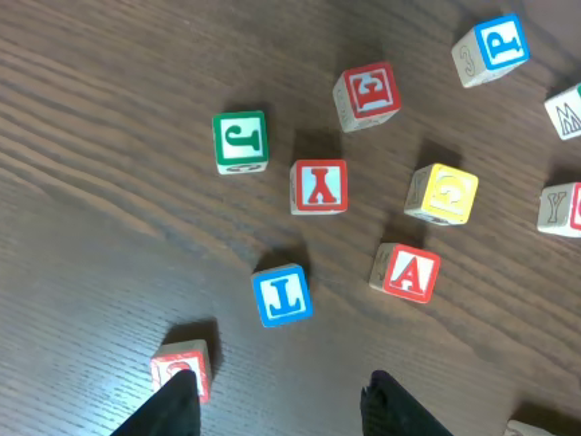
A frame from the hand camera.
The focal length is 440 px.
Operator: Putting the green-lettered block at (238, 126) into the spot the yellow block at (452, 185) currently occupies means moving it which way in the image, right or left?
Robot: right
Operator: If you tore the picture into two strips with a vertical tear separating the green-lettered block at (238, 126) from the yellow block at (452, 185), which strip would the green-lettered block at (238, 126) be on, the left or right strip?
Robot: left
